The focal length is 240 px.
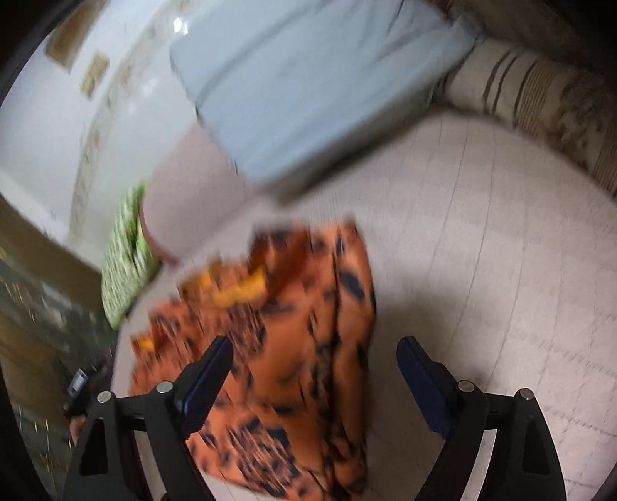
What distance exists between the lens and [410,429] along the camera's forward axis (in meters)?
0.124

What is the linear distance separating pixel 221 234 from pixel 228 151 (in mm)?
308

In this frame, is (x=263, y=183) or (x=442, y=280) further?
(x=263, y=183)

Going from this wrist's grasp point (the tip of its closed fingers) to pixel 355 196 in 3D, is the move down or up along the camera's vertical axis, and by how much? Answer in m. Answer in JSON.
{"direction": "up", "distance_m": 0.120}

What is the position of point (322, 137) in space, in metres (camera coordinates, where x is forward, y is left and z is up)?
(0.257, -0.014, 0.156)

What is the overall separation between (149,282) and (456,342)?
92.2 cm

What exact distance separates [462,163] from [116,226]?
1.076 m

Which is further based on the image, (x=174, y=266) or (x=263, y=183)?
(x=174, y=266)

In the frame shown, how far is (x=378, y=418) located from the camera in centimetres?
14.3

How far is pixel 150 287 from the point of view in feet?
2.549

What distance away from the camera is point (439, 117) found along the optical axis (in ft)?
0.790

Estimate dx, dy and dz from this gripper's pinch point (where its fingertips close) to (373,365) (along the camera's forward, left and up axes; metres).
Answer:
(0.038, -0.048, -0.041)

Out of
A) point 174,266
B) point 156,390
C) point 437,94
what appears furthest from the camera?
point 174,266

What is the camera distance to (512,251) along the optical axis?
0.133 meters

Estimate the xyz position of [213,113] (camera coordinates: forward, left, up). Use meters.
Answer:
(0.279, 0.146, 0.230)

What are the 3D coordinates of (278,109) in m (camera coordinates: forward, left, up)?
(0.253, 0.041, 0.200)

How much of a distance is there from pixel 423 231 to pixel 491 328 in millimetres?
107

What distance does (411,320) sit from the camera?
0.548ft

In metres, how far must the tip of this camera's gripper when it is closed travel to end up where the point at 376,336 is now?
0.075

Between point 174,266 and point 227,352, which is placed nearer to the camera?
point 227,352

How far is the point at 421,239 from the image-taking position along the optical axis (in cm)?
19.4

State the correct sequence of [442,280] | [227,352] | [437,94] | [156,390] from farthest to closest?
[437,94]
[442,280]
[227,352]
[156,390]

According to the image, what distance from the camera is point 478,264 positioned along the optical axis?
0.149 metres

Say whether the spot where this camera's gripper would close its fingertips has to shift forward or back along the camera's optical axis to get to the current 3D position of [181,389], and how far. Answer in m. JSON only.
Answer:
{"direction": "back", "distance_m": 0.062}

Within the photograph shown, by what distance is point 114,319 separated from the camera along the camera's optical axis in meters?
0.786

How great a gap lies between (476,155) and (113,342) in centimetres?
155.6

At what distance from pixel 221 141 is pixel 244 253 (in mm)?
227
